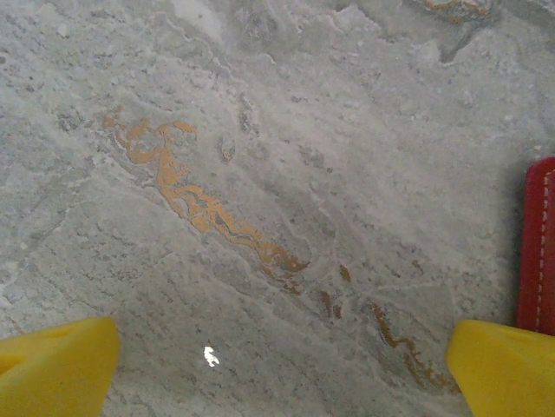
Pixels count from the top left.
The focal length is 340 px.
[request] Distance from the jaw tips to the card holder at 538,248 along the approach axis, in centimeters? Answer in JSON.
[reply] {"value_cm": 0.6}
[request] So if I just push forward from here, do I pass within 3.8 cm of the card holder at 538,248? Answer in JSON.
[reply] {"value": false}
